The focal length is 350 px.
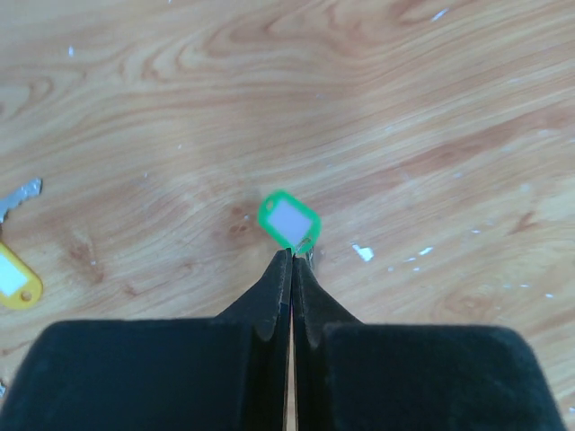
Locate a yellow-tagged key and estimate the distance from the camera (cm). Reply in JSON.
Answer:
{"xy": [13, 278], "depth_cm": 19.5}

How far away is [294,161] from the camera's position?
21.6 centimetres

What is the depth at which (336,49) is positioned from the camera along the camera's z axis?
0.215 m

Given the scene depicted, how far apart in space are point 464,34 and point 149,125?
0.207m

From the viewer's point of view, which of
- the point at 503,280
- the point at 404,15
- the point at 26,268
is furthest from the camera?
the point at 503,280

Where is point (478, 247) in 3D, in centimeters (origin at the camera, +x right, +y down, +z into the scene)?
(12.6, 1.9, 23.6)

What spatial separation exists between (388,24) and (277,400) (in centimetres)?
22.8

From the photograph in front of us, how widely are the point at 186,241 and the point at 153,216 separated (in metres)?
0.024

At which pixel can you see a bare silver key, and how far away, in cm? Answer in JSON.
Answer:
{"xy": [18, 197], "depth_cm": 19.4}

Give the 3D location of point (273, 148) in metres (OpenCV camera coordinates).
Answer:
(-0.012, -0.043, 0.213)

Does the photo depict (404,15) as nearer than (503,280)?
Yes

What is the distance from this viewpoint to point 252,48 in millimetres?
208

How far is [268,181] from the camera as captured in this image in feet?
0.703

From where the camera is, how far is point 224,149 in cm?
20.9

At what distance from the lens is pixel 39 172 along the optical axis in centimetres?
19.6

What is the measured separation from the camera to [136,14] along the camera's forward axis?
0.650 feet

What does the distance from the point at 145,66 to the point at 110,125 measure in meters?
0.039

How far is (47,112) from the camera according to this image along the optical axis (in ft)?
0.639

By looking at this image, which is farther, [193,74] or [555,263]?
[555,263]
